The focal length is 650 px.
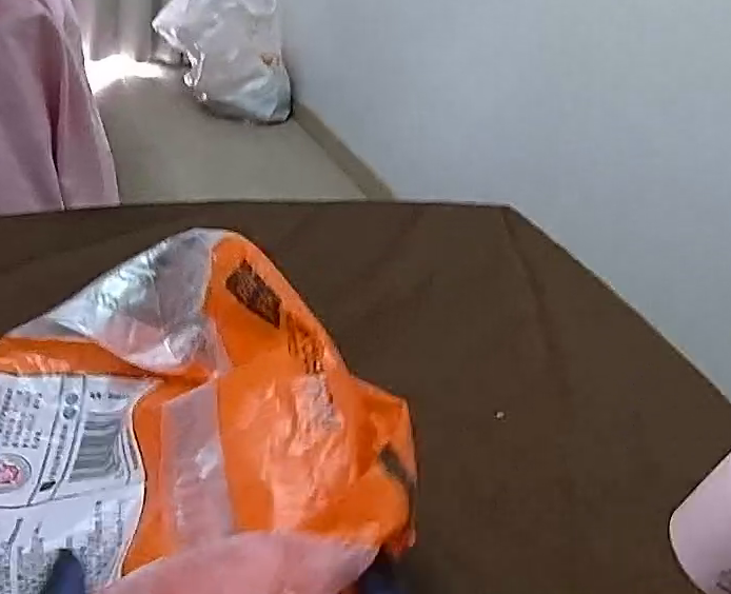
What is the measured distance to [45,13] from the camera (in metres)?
0.361

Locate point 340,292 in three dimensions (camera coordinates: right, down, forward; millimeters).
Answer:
(-12, -2, 308)

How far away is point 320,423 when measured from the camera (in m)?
0.135

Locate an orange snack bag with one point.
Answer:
(182,434)

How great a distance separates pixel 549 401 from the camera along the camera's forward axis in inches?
11.39

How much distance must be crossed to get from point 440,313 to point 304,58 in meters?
1.576

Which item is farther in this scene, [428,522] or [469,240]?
[469,240]

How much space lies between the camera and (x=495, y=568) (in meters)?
0.199

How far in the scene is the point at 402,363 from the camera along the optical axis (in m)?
0.276

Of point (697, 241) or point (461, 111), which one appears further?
point (461, 111)

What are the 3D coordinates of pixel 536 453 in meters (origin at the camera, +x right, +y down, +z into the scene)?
(0.072, 0.061, 0.256)

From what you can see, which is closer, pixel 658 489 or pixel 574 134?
pixel 658 489

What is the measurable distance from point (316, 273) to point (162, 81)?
6.095 ft

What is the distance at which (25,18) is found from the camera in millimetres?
344

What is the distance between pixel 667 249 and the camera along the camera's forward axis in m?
0.823

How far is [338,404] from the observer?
0.453 ft

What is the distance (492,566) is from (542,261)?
10.24 inches

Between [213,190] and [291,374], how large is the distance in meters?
1.310
